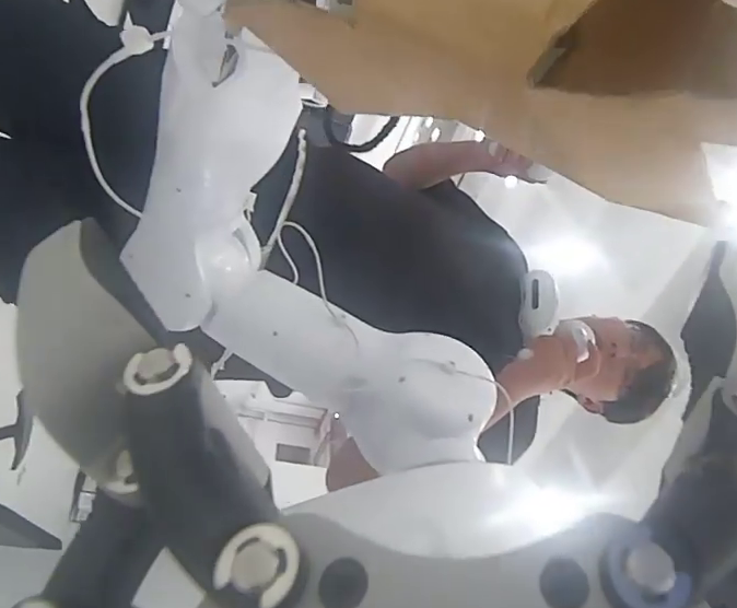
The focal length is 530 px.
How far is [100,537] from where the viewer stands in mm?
80

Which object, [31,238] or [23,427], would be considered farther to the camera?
[23,427]

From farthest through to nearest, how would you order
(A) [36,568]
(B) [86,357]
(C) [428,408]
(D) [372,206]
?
(D) [372,206], (C) [428,408], (A) [36,568], (B) [86,357]

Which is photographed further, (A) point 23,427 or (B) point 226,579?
(A) point 23,427

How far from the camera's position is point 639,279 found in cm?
552.7

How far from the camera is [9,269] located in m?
0.757

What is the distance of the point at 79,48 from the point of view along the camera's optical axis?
744 millimetres

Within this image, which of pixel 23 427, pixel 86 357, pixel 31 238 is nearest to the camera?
pixel 86 357

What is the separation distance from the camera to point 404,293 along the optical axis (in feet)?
2.848

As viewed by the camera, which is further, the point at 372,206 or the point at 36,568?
the point at 372,206

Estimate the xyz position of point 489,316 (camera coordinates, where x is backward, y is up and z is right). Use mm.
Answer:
(-926, -24, 214)

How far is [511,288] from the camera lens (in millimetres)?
968

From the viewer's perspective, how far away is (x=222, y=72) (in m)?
0.355

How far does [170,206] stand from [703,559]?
449 mm

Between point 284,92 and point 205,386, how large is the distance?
34.0cm

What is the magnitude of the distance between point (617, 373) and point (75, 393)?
104.5 cm

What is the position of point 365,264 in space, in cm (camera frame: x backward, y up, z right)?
(-84.8, 6.4, -0.4)

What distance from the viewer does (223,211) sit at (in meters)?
0.455

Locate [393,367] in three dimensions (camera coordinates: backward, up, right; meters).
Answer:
(-0.516, -0.060, 0.024)

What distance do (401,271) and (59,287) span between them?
78.6cm

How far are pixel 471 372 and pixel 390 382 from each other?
79mm

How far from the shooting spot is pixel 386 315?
854 mm

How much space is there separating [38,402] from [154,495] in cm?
2.3
